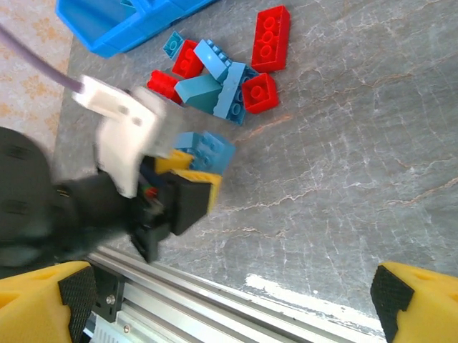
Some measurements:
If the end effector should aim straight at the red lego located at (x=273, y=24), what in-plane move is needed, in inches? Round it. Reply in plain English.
Approximately 2 inches right and 3 inches up.
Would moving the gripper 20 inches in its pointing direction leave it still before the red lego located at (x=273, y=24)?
No
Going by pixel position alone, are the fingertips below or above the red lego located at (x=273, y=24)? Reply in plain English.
In the image, the fingertips are below the red lego located at (x=273, y=24).
